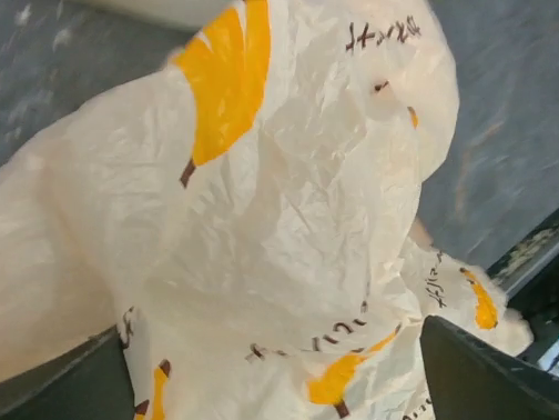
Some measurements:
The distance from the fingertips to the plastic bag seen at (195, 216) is 43 mm.
